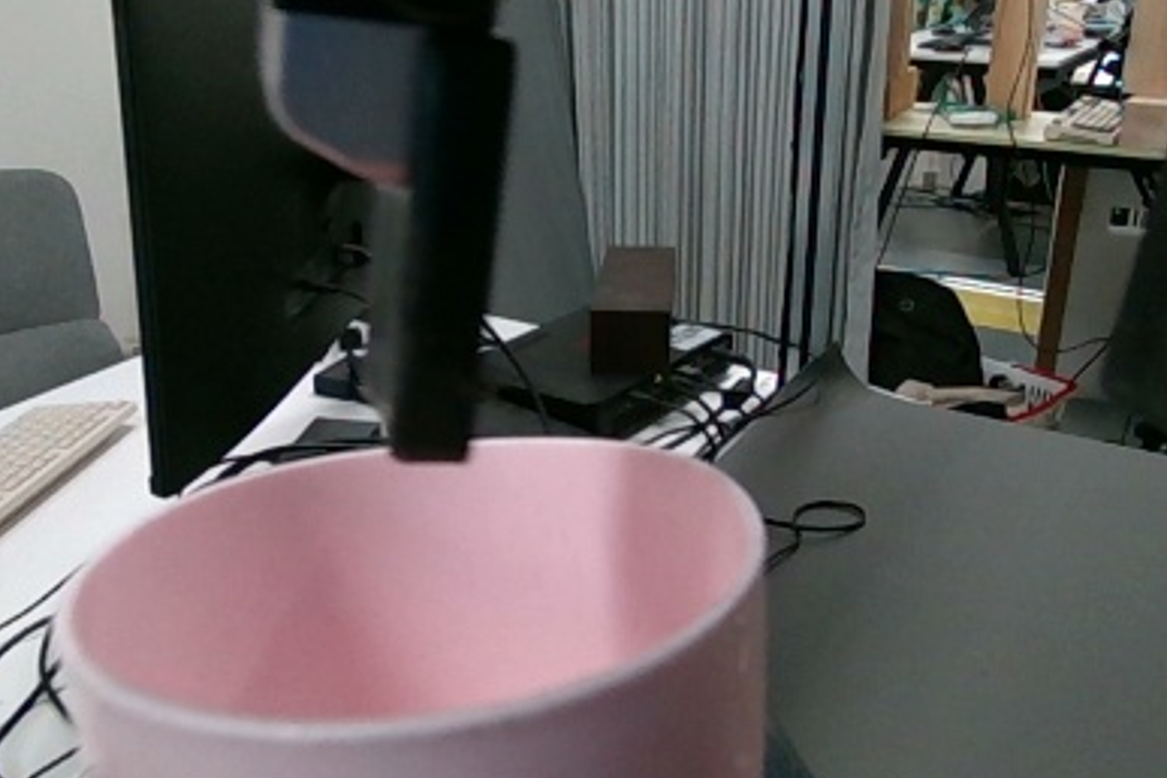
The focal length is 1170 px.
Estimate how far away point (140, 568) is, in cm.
12.6
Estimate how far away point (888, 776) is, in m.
0.705
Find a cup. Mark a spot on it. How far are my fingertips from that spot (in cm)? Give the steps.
Where the fingertips would meet: pixel (479, 767), depth ≈ 16.4 cm
Cup: pixel (417, 719), depth ≈ 8.8 cm
Ahead = object depth - fingertip depth = 8.8 - 16.4 = -7.6 cm
Right of the fingertips ≈ 0.0 cm
Down from the fingertips ≈ -3.3 cm
Distance = √(ahead² + right² + down²) = √((-7.6)² + 0.0² + (-3.3)²) = 8.3 cm
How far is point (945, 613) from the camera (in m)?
0.865
